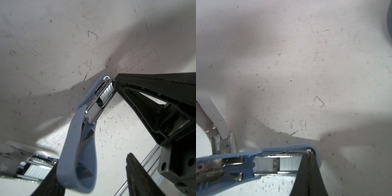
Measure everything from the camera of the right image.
With the gripper as reference, the single loose staple at (320, 100) sits to the right.
Ignoring sideways offset, the single loose staple at (320, 100) is ahead of the fingertips along the tool axis by 4 cm.
